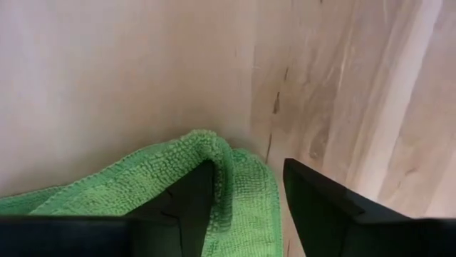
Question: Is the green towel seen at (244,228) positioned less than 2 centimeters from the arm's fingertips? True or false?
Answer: false

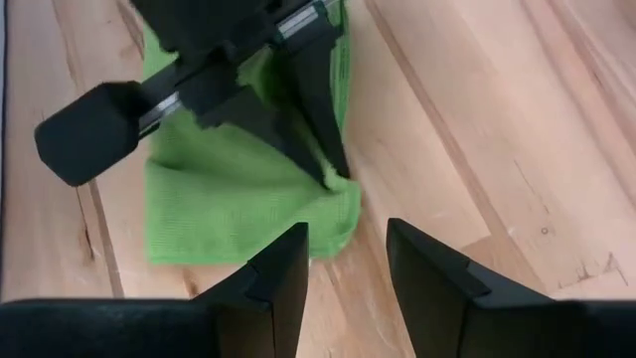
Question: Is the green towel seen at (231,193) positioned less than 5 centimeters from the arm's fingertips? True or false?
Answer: false

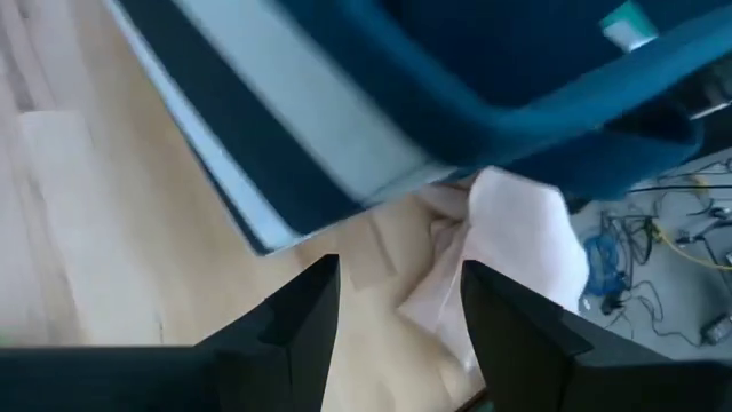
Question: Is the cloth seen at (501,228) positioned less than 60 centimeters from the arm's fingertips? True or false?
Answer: true

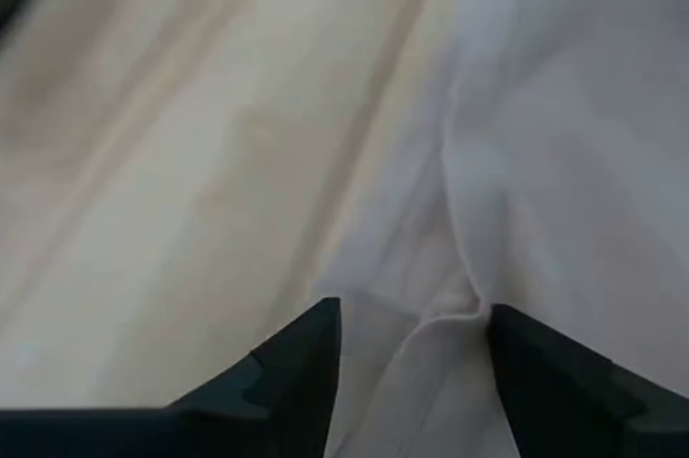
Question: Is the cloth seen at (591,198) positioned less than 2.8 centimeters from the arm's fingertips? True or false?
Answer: false

